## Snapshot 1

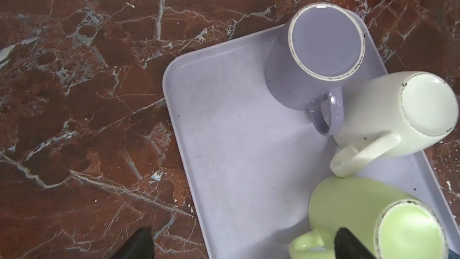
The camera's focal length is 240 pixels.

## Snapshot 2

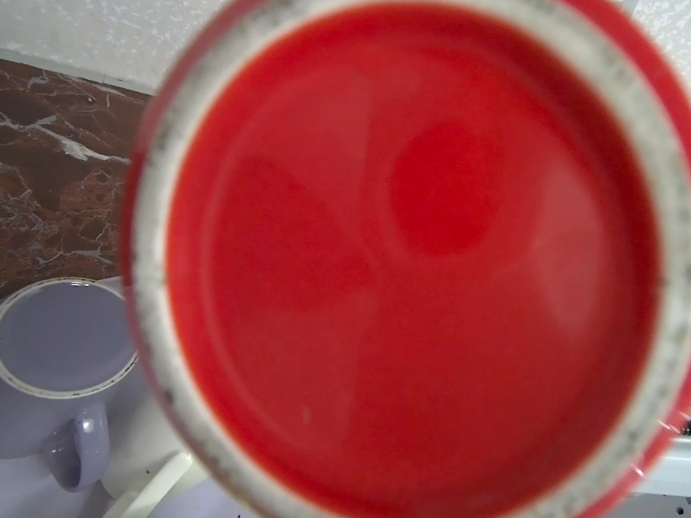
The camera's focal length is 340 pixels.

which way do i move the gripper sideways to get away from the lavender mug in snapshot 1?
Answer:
left
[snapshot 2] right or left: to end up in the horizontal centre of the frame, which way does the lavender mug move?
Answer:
right
